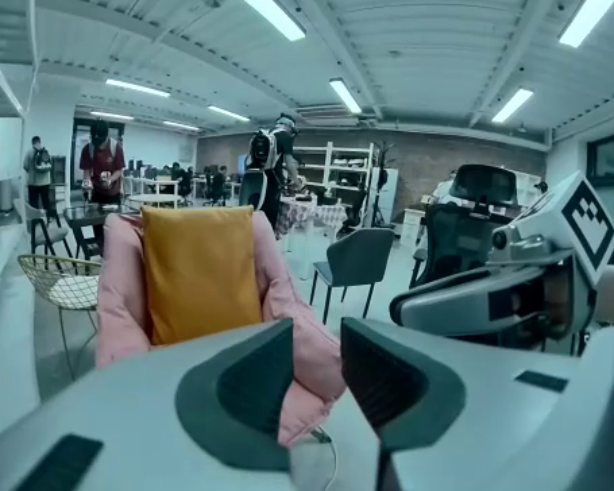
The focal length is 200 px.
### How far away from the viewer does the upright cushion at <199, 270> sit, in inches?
about 22.5 inches

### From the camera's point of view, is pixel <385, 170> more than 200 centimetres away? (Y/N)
Y

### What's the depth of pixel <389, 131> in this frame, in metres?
about 3.813 metres

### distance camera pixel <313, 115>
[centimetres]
about 398.3 centimetres

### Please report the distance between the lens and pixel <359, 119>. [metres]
about 3.763 metres

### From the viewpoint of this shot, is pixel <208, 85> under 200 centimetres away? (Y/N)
N

